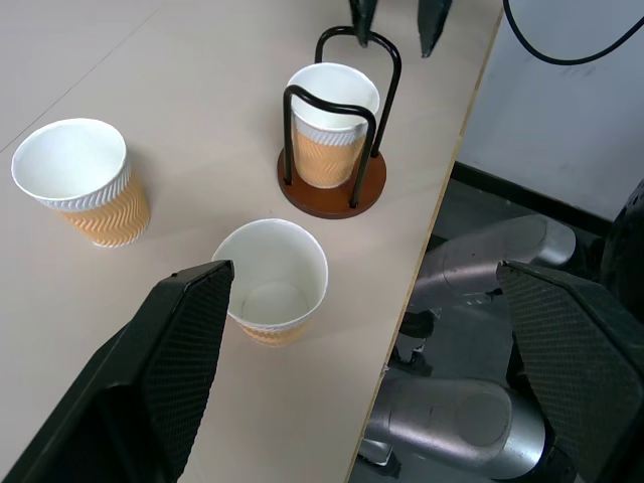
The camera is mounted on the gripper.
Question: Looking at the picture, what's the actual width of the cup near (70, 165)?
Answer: ~0.068 m

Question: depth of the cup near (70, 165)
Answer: ~0.299 m

